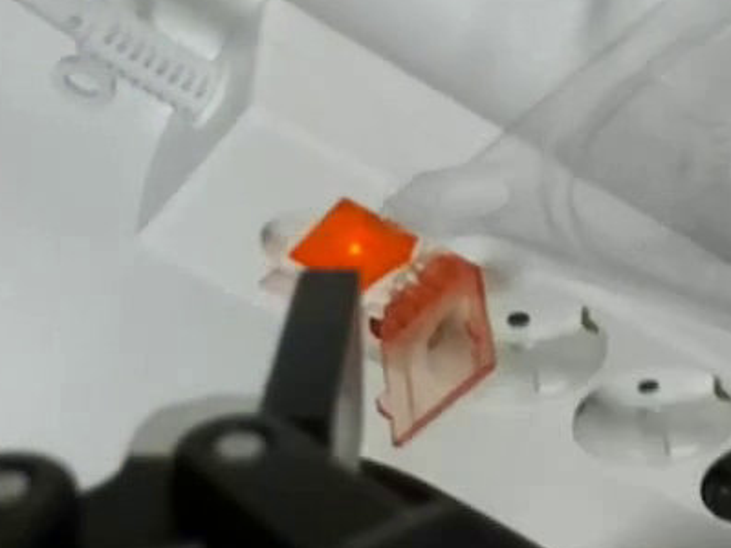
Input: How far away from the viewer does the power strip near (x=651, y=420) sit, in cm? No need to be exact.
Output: 32
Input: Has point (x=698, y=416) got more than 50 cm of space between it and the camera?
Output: no
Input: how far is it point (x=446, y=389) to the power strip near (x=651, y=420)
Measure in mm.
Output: 73
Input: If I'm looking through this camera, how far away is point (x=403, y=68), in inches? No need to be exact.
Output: 11
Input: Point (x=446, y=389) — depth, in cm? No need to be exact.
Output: 27
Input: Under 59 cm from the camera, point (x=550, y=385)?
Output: yes
